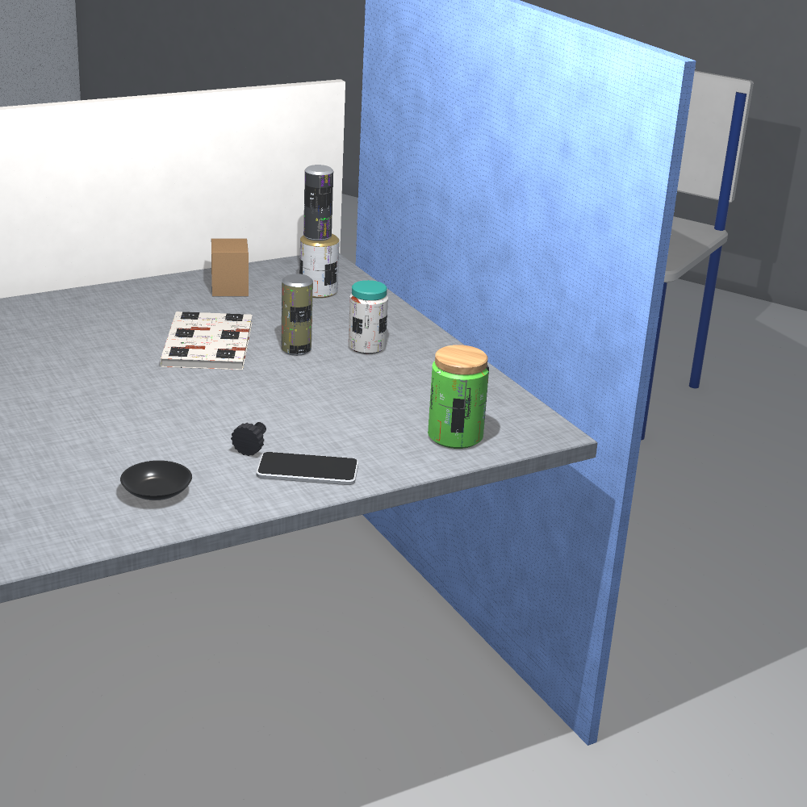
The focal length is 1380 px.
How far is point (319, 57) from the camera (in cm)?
500.8
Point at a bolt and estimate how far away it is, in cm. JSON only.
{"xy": [248, 438], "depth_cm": 204.4}
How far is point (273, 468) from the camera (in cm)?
201.3
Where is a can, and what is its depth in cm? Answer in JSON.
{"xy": [320, 265], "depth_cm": 258.8}
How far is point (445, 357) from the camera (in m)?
2.072
